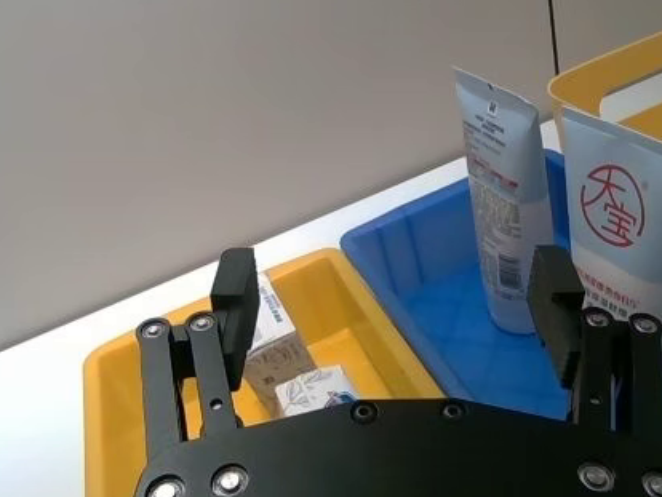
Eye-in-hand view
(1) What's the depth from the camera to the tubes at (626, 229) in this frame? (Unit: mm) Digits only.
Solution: 268
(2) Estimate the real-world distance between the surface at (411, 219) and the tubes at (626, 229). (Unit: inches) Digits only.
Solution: 7.8
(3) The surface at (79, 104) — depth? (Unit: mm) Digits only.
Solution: 479
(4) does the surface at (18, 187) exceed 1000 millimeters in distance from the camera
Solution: No.
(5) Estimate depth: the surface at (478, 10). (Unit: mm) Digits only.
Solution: 544
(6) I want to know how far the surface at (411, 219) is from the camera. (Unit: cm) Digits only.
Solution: 45.3
